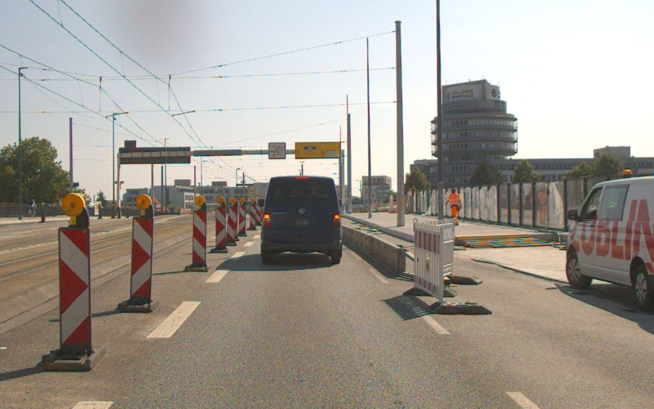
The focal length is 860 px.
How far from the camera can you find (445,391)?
694cm

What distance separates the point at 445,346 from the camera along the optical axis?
356 inches

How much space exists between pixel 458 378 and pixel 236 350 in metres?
2.38

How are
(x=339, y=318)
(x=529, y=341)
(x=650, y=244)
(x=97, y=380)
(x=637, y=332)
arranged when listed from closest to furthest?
(x=97, y=380)
(x=529, y=341)
(x=637, y=332)
(x=339, y=318)
(x=650, y=244)

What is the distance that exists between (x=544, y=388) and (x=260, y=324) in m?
4.23

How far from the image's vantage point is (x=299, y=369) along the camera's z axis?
768cm

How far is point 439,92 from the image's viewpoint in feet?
103

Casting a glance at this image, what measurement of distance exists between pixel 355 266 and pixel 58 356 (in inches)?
475

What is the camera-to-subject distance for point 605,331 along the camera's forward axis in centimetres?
1022

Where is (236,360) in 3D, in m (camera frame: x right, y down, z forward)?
(-0.85, 1.39, 8.10)

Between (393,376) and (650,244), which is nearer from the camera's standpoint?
(393,376)

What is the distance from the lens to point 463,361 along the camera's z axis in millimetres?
8149

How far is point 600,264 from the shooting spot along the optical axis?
1502 centimetres

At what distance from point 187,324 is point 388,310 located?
2888 millimetres

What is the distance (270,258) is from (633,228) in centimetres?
849

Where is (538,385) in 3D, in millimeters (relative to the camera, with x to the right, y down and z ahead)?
(1754, 1429, 7210)

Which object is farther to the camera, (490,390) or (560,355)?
(560,355)

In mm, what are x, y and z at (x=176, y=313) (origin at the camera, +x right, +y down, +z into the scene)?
(-1986, 1361, 11369)

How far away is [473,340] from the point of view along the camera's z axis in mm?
9423

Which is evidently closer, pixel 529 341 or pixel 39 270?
pixel 529 341

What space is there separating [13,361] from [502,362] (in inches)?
179

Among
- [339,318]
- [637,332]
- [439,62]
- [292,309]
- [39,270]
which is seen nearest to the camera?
[637,332]

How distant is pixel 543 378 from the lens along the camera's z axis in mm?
7402
